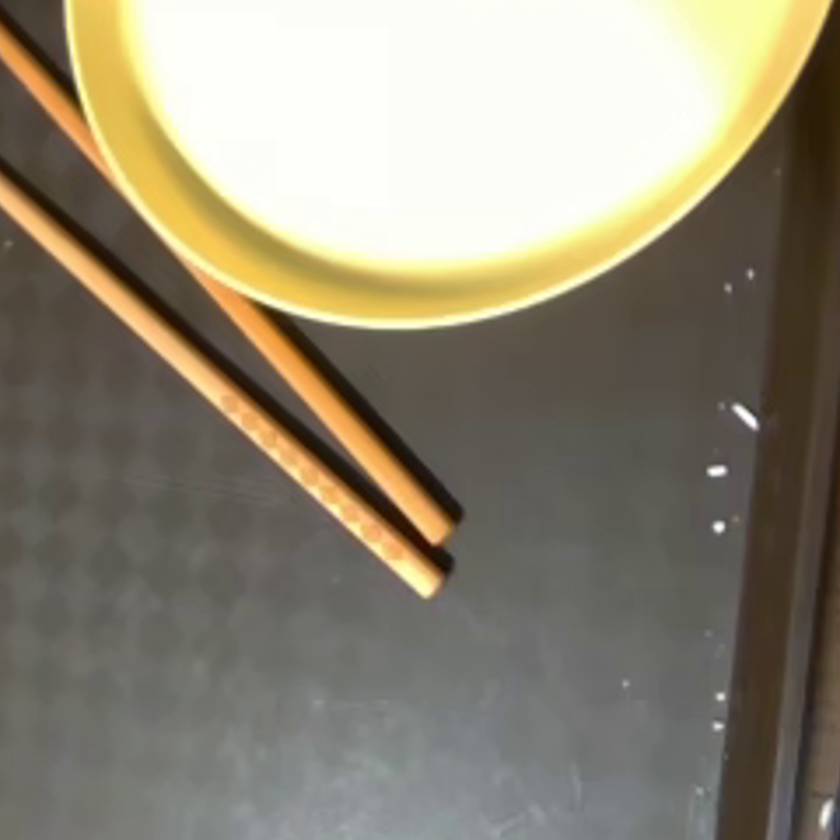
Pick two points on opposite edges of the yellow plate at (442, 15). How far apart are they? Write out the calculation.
Actual size ≈ 17.5 cm
Edges: (75, 66), (799, 66)
Size in pixels = 799 - 75 = 724 px
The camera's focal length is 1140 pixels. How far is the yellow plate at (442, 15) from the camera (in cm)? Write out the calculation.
Distance from the camera = focal length × actual size / size in pixels = 1140 × 17.5 / 724 = 27.6 cm
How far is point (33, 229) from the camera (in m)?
0.32
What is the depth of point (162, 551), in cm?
31.1
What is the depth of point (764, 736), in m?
0.25
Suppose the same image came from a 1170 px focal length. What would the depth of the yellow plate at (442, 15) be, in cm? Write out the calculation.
Distance from the camera = focal length × actual size / size in pixels = 1170 × 17.5 / 724 = 28.3 cm
